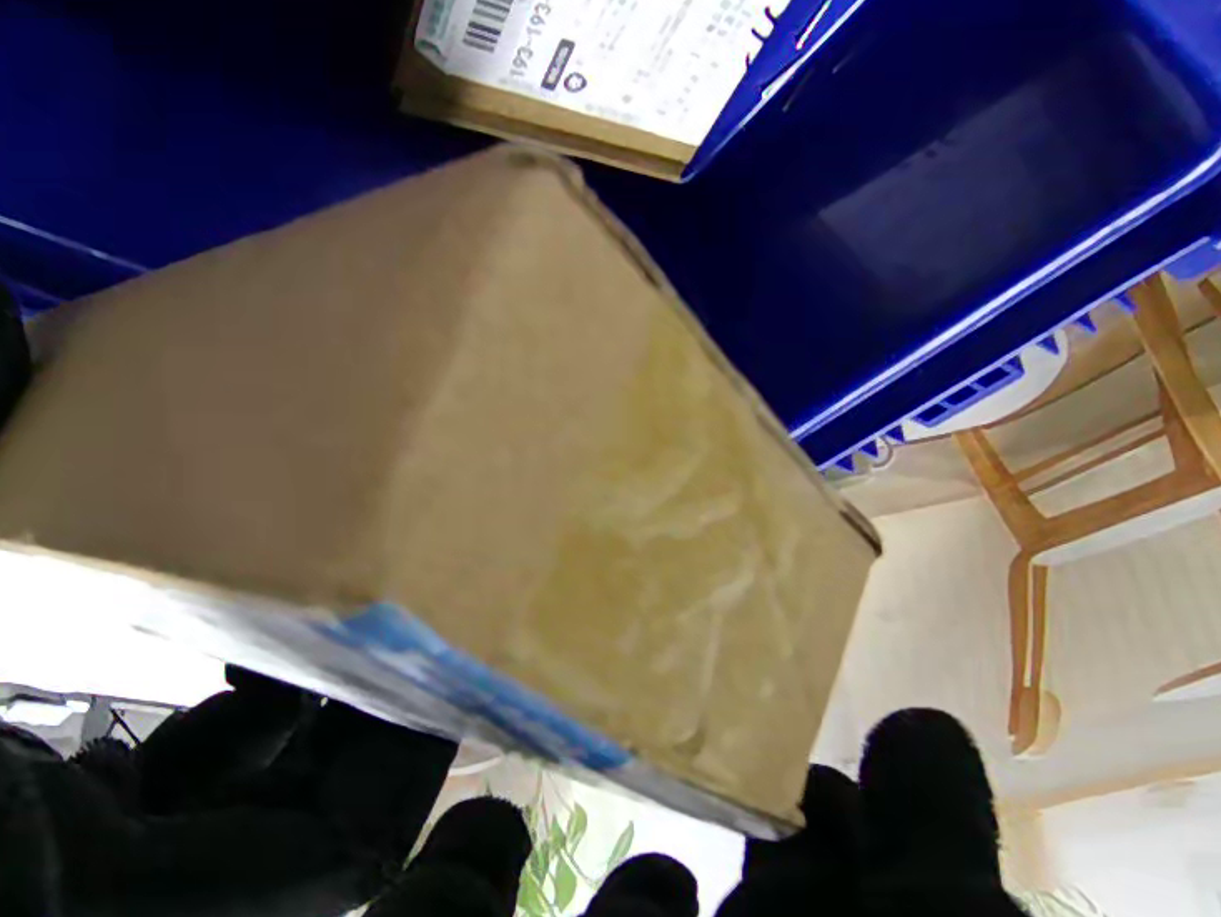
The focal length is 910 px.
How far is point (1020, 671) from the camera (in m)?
0.624
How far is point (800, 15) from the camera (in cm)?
29.4
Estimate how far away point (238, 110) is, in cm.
25.3
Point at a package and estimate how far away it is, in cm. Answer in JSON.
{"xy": [395, 458], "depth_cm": 7.8}
